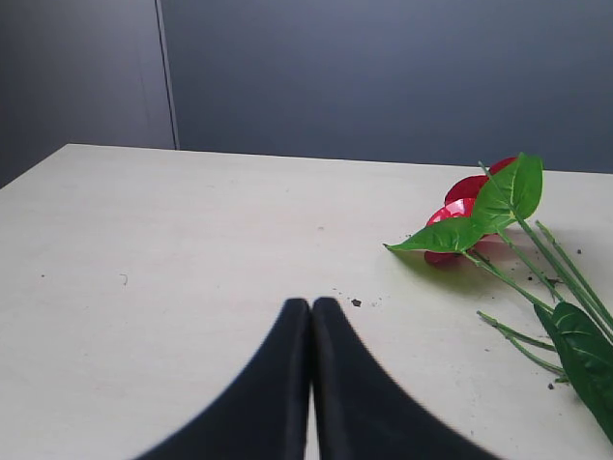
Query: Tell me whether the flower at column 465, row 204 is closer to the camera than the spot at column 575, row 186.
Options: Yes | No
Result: Yes
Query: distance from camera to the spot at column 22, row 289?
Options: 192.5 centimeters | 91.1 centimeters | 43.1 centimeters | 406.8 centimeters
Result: 43.1 centimeters
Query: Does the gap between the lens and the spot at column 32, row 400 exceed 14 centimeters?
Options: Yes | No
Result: Yes
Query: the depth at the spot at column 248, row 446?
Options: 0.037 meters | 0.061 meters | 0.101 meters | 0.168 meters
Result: 0.061 meters
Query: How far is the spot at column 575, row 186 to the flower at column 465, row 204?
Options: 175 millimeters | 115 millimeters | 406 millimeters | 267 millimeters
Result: 267 millimeters
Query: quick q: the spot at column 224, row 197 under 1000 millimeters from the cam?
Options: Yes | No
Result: Yes
